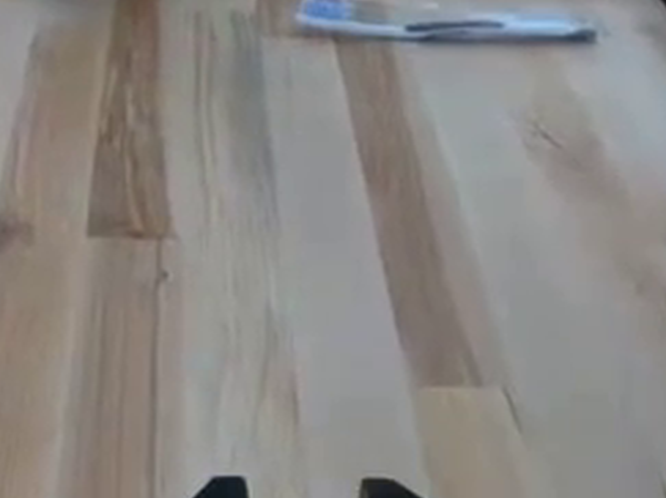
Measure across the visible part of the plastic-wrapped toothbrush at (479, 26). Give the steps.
Real size ≈ 18.0 cm
Edge pixels: (300, 10), (592, 37)
Size in pixels = sqrt((592 - 300)^2 + (37 - 10)^2) = 293 px
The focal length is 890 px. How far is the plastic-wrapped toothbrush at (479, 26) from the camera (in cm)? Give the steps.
Distance = focal length * real size / size in pixels = 890 * 18.0 / 293 = 54.7 cm
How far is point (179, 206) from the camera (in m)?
0.415
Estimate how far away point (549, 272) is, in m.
0.397
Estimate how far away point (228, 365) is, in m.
0.351
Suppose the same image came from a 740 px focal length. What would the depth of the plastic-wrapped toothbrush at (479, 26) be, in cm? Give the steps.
Distance = focal length * real size / size in pixels = 740 * 18.0 / 293 = 45.5 cm
